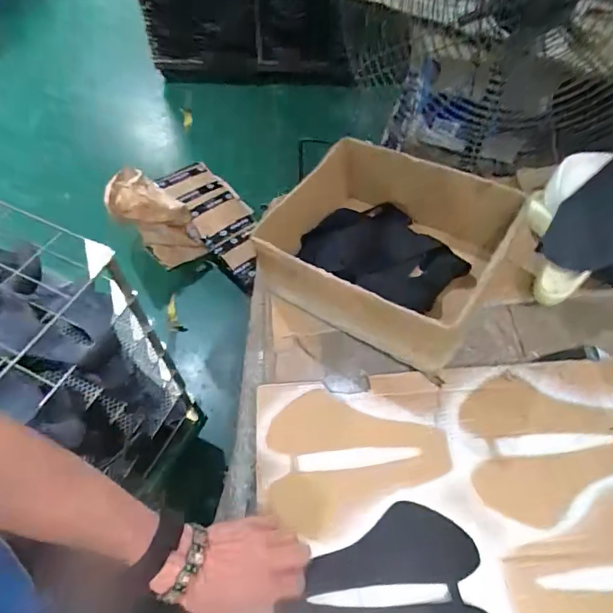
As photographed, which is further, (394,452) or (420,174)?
(420,174)

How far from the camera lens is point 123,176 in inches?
67.13

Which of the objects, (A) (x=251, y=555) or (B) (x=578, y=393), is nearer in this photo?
(A) (x=251, y=555)

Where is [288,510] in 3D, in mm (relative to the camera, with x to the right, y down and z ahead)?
(-24, 265, 561)

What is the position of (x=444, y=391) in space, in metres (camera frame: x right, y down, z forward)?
(0.201, 0.124, 0.629)

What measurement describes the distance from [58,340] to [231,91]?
2.30 meters

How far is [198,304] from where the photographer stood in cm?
175.5

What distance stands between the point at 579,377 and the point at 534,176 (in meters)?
0.49

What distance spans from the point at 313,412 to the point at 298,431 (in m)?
0.04

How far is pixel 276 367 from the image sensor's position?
0.69 m

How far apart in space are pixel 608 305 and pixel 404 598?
0.55 meters

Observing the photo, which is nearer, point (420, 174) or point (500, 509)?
point (500, 509)

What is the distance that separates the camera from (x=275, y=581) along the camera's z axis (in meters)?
0.44

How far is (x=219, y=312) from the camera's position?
5.638ft

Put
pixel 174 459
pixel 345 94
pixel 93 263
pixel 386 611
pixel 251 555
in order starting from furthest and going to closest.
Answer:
1. pixel 345 94
2. pixel 174 459
3. pixel 93 263
4. pixel 386 611
5. pixel 251 555

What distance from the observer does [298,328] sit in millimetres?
704

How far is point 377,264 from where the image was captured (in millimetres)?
715

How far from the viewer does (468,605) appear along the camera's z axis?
0.50 metres

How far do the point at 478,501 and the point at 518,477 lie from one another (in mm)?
64

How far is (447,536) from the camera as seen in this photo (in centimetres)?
53.6

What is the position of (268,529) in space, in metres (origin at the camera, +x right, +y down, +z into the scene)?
(-0.041, 0.240, 0.466)

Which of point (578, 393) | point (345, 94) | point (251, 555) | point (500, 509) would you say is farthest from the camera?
point (345, 94)

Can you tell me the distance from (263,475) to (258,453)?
30 millimetres
